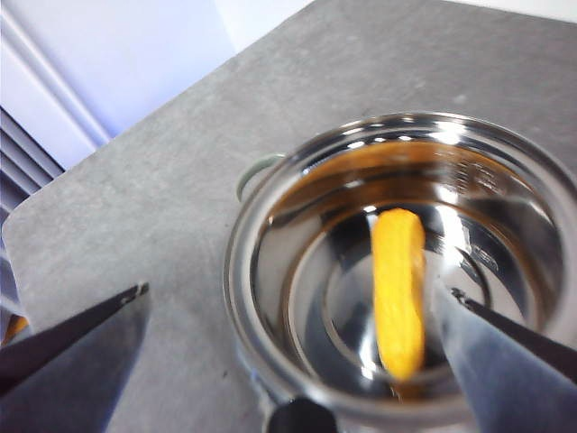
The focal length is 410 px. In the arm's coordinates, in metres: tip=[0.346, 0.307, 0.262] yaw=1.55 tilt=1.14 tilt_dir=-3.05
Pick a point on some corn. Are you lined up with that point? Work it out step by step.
Corn: at (398, 290)
Going straight down, the gripper lands at: (342, 404)
Offset right in the picture ≈ 0.042 m
Offset up in the picture ≈ 0.091 m
Picture right, in the arm's axes = (cos(yaw), sin(yaw)) = (cos(1.55), sin(1.55)) = (0.021, 1.000)
Picture up, in the arm's axes = (-sin(yaw), cos(yaw)) = (-1.000, 0.021)
Move = offset right · picture right + offset up · picture up = 0.042 · (0.021, 1.000) + 0.091 · (-1.000, 0.021) = (-0.090, 0.044) m
Target = tip + move = (0.346, 0.307) + (-0.090, 0.044) = (0.256, 0.351) m
Length of the move = √((-0.090)² + 0.044²) = 0.100 m
Lined up (within 0.02 m)? 0.100 ≥ 0.02, so no
